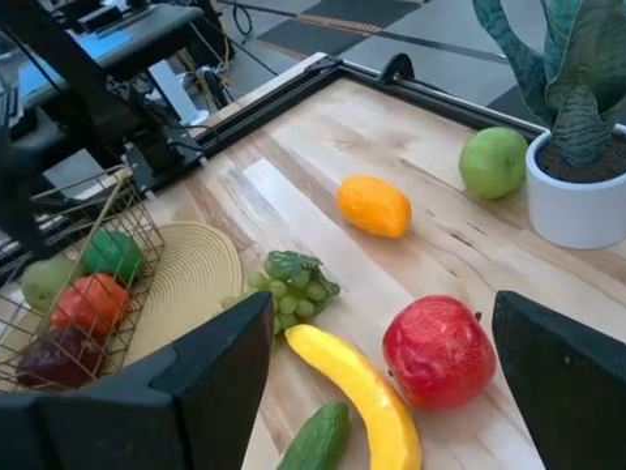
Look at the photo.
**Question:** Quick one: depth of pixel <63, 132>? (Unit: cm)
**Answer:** about 104.6 cm

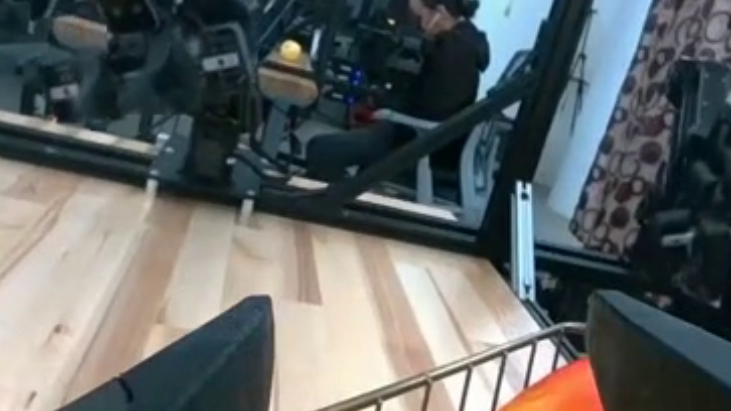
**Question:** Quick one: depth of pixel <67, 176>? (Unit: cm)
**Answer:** about 71.0 cm

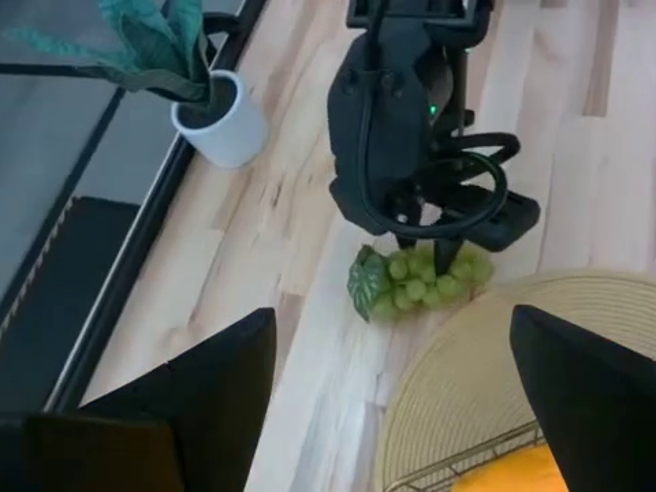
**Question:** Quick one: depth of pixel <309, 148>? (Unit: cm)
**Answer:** about 55.6 cm

